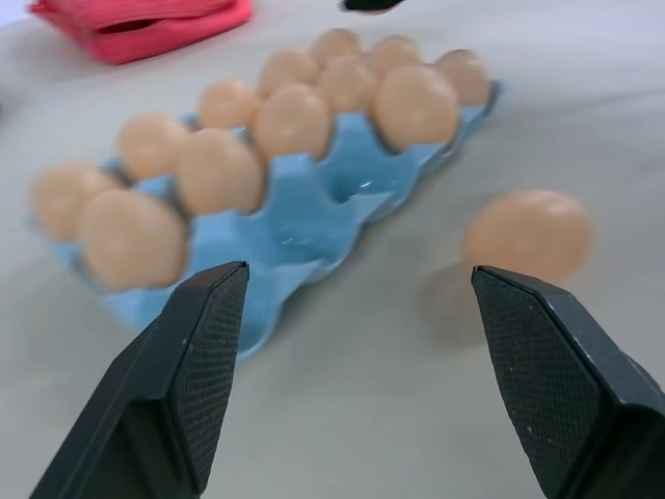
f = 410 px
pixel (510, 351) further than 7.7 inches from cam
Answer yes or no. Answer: No.
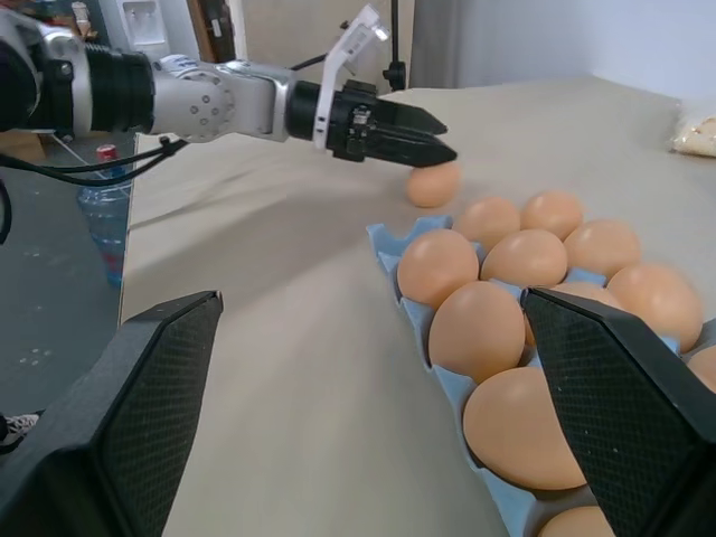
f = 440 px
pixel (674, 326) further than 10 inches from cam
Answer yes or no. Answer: No.
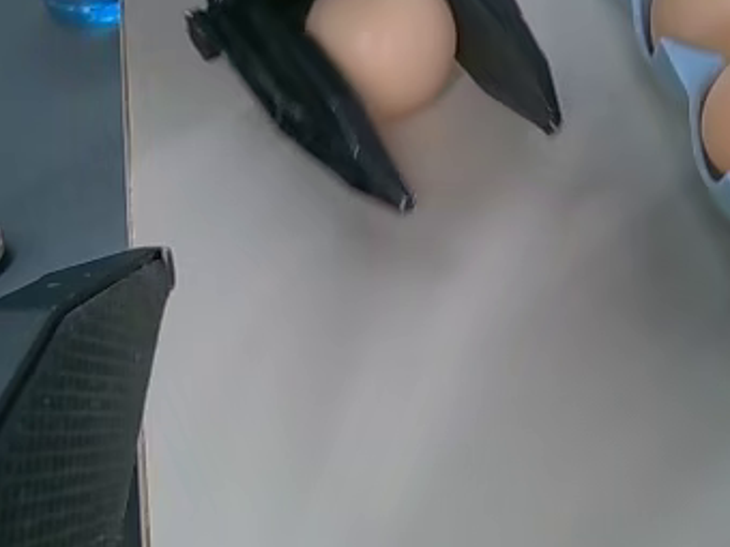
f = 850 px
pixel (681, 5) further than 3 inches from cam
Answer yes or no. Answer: Yes.
